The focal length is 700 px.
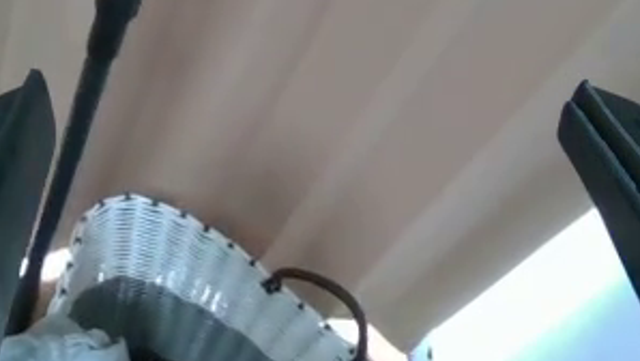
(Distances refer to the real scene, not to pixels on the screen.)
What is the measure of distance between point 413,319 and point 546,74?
24.28 inches

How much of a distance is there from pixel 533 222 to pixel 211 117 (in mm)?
525

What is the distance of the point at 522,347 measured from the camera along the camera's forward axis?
3.742ft

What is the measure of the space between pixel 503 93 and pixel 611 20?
0.16m

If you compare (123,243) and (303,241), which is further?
(303,241)

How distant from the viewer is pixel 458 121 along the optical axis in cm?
100.6

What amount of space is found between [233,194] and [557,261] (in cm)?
51.2

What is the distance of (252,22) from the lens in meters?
0.87

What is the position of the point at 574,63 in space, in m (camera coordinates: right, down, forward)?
(0.325, -0.151, 0.919)

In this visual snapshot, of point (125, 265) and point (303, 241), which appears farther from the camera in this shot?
point (303, 241)

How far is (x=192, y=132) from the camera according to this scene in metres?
1.02

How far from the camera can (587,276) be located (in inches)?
41.40

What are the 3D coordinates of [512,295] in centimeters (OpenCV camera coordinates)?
(30.9, 18.5, 117.5)

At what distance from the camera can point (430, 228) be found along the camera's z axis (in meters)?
1.21

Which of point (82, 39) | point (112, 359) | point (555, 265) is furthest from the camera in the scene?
point (555, 265)

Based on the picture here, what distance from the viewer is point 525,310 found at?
1.15 meters

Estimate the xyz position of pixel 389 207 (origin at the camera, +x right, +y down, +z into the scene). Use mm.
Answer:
(112, 43, 1165)

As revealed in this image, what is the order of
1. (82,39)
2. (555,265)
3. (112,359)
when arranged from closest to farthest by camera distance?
1. (112,359)
2. (82,39)
3. (555,265)

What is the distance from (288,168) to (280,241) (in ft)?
0.65

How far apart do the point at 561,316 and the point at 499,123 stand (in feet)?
1.02

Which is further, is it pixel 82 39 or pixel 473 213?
pixel 473 213

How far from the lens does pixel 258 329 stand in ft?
2.89

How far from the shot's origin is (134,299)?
3.048ft
